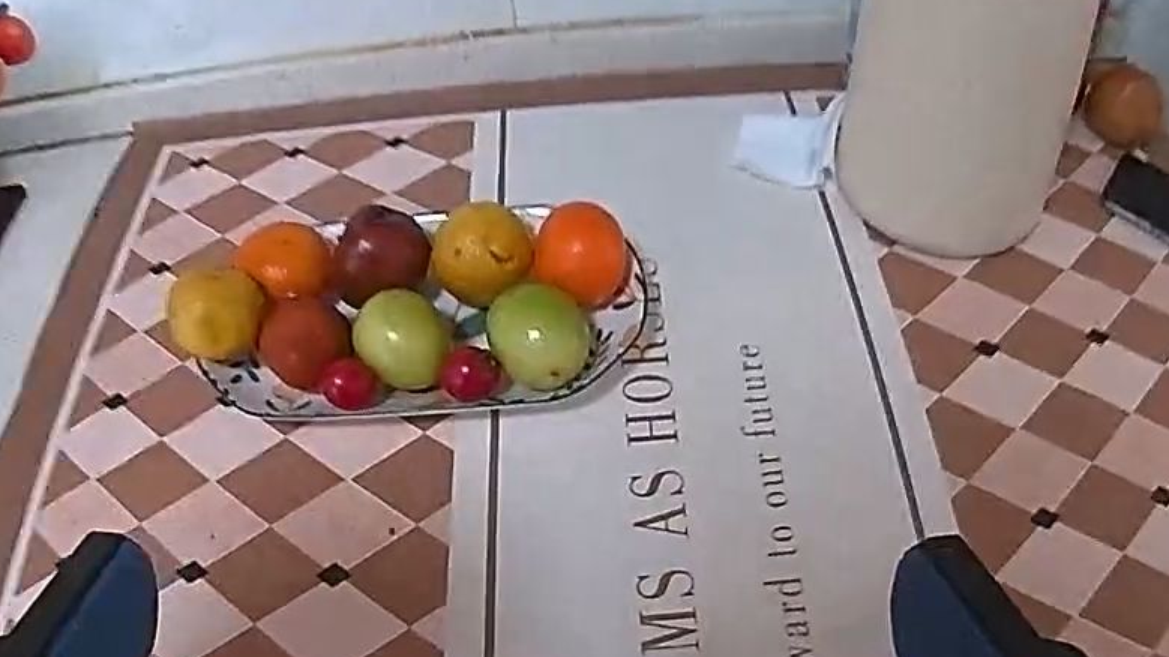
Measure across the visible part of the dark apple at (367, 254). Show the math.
True size ~ 6.0 cm
Opposite edges: (330, 267), (425, 235)
Size in pixels = sqrt((425 - 330)**2 + (267 - 235)**2) = 100 px
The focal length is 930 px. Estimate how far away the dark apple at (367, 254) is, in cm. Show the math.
Depth = focal length * true size / size in pixels = 930 * 6.0 / 100 = 55.8 cm
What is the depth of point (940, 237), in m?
0.56
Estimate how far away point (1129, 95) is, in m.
0.60
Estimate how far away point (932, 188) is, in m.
0.54
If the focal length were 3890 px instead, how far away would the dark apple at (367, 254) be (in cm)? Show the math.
Depth = focal length * true size / size in pixels = 3890 * 6.0 / 100 = 233.4 cm
